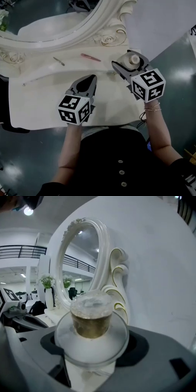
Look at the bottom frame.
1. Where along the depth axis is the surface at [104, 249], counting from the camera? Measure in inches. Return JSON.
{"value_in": 6.9}
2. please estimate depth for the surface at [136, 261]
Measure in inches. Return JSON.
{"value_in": 6.8}
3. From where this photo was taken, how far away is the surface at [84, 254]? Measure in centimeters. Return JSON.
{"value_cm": 290.0}
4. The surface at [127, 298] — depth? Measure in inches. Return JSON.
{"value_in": 8.0}
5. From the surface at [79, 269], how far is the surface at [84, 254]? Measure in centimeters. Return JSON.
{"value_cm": 95.0}
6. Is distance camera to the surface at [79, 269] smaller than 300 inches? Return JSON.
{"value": true}
